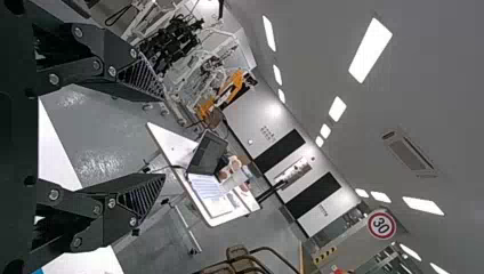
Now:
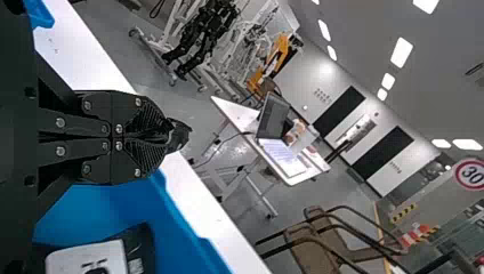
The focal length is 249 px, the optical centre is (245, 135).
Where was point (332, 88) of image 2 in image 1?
[278, 128]
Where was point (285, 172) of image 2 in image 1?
[209, 212]
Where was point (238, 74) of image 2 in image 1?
[189, 98]
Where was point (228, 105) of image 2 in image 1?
[165, 134]
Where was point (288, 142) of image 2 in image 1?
[220, 178]
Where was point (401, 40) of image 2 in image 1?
[337, 99]
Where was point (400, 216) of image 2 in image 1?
[321, 258]
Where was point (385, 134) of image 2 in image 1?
[318, 178]
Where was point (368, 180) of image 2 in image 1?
[298, 220]
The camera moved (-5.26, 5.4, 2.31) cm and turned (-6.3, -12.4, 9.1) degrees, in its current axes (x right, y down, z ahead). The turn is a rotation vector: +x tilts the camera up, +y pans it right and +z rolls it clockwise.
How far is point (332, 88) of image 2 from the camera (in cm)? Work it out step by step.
Same point in image 1: (278, 128)
Lens distortion: small
Without the rotation = (278, 128) rotated by (6.3, 12.4, -9.1) degrees = (332, 89)
Shift in y = 89 - 88 = 1 px, too small to triangulate
Depth by eye ~ 816.0 cm
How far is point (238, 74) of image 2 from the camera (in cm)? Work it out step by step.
Same point in image 1: (189, 98)
Lens distortion: small
Without the rotation = (189, 98) rotated by (6.3, 12.4, -9.1) degrees = (236, 76)
Shift in x = 236 - 238 = -2 px, too small to triangulate
Depth by eye ~ 570.4 cm
